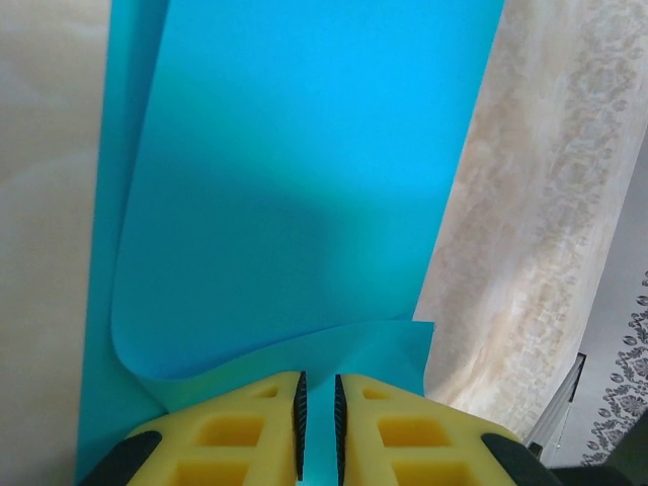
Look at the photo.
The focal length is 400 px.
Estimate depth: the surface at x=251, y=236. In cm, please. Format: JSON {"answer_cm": 7.5}
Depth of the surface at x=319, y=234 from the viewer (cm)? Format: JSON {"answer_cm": 8.8}
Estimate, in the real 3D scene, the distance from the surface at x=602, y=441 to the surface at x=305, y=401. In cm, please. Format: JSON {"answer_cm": 68.9}
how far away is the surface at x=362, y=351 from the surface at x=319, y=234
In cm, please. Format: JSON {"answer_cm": 4.1}
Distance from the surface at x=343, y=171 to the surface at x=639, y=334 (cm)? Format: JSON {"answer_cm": 61.2}
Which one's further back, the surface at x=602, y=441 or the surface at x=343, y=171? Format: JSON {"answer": "surface at x=602, y=441"}
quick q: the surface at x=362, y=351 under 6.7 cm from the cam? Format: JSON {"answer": false}
